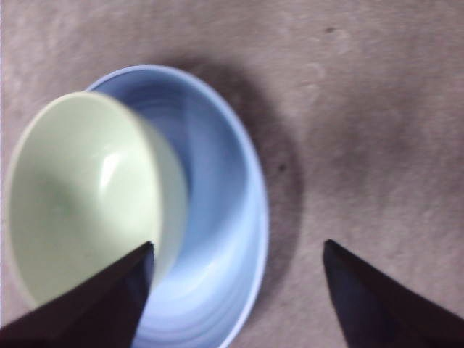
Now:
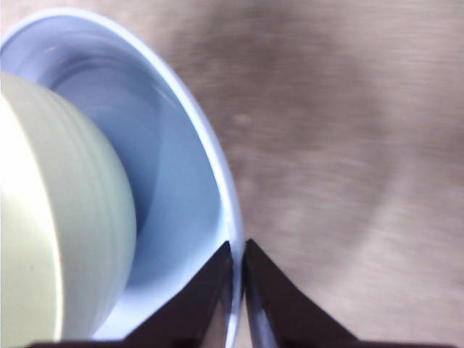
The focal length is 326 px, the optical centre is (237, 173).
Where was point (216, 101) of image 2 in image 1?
[83, 71]
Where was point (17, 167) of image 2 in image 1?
out of view
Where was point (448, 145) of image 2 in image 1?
[220, 64]
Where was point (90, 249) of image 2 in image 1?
out of view
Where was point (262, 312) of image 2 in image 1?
on the gripper
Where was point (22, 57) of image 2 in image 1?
out of view
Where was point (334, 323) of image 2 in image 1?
on the gripper
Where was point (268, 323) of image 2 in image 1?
on the gripper
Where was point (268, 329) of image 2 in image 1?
on the gripper
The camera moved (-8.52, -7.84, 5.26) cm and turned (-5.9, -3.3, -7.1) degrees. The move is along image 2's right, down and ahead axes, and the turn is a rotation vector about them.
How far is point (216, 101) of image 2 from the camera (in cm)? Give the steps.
Match in image 1: (83, 71)
Lens distortion: small
Without the rotation = (83, 71) rotated by (5.9, 3.3, 7.1) degrees = (116, 18)
Parallax in x = 116 − 216 = -100 px
Pixels from centre = 116 − 237 = -121 px
Depth = (focal length × move right − pixels from centre × move ahead) / parallax = (326 × (-8.52) − (-121) × 5.26) / (-100) = (-2777.52 − (-636.46)) / (-100) = -2141.06 / (-100) = 21.4 cm
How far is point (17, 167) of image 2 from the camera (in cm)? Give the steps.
Match in image 1: out of view, so can't triangulate
Depth ≈ 17.9 cm
